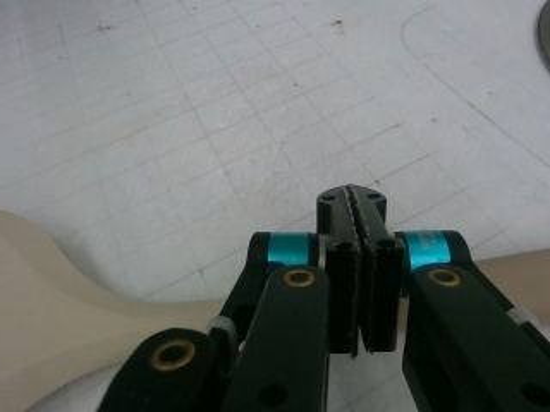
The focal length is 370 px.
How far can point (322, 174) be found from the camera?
0.143m

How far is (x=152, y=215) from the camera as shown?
0.477 feet

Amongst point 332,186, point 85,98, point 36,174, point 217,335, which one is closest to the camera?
point 217,335

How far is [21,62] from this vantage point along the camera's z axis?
8.63 inches

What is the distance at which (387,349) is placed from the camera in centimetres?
7.6

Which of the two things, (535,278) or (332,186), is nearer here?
(535,278)

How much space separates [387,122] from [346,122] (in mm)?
17

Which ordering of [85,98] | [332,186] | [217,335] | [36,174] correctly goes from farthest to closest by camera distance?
[85,98]
[36,174]
[332,186]
[217,335]

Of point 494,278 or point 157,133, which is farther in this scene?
point 157,133

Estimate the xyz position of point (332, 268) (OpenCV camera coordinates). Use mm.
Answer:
(11, 12, 72)

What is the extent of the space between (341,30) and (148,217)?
13.5 centimetres

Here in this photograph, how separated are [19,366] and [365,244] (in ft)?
0.375

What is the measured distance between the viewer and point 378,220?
78 millimetres

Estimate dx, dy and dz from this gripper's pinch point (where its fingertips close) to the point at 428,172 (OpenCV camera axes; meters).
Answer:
(0.038, -0.019, 0.024)

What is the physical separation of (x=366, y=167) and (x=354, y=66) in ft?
0.203

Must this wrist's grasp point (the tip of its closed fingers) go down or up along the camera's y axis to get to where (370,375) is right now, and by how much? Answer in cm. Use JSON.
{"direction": "down", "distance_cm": 4.1}

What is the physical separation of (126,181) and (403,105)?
119 mm

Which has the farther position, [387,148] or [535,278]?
[387,148]

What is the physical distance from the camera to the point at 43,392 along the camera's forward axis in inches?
4.54

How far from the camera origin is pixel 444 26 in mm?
182

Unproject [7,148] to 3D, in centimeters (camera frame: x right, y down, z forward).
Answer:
(-12.0, -2.6, 18.0)

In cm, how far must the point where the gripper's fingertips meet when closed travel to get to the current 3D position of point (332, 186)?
3.1

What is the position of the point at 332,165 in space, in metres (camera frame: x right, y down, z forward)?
(0.023, -0.016, 0.144)

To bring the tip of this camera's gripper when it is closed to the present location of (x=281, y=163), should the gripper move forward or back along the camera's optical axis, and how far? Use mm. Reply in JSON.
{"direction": "forward", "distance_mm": 38}

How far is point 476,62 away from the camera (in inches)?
6.45

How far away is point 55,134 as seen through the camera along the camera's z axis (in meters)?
0.180

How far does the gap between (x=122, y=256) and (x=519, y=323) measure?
12.3 cm
